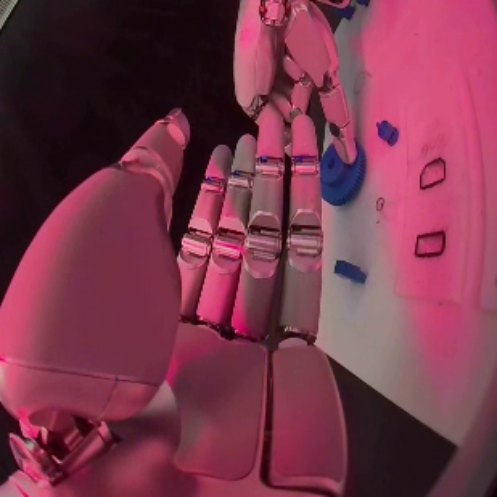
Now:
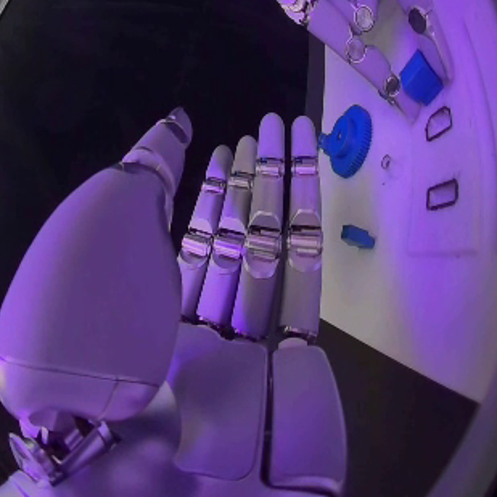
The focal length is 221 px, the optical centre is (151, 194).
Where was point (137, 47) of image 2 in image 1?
[143, 57]
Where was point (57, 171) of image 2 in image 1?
[60, 177]
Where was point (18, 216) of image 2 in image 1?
[20, 219]
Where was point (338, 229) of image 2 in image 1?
[333, 256]
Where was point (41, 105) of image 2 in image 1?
[45, 110]
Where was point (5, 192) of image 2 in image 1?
[8, 194]
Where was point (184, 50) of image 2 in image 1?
[189, 63]
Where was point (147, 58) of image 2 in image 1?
[152, 69]
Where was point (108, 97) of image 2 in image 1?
[113, 106]
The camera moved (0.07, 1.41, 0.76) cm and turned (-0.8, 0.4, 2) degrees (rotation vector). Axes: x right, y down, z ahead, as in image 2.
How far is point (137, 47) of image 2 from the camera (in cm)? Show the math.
Match in image 1: (143, 57)
Lens distortion: too large to triangulate
Depth by eye ≈ 60.2 cm
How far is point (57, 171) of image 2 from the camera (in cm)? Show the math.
Match in image 1: (60, 177)
Lens distortion: too large to triangulate
Depth by eye ≈ 62.3 cm
